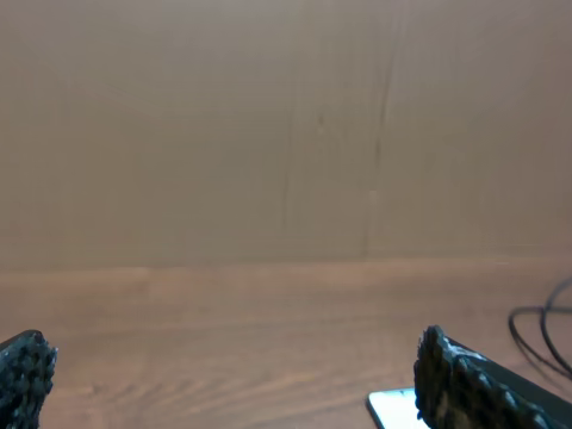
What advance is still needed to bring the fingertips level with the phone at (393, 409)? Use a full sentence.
To be level with the phone at (393, 409), the gripper must still advance 17.8 centimetres.
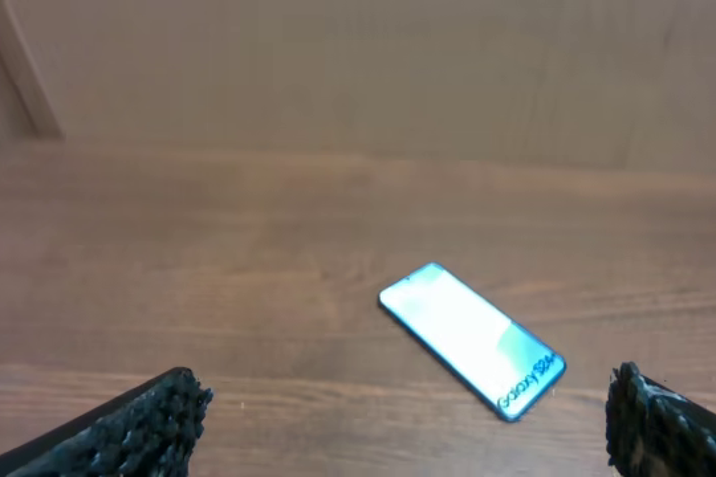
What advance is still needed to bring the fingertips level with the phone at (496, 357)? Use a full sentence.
To be level with the phone at (496, 357), the gripper must still advance 19.6 centimetres.
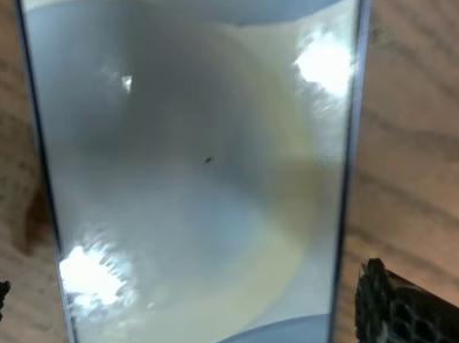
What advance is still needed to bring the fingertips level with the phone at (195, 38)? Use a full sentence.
To be level with the phone at (195, 38), the gripper must still advance 1.5 centimetres.
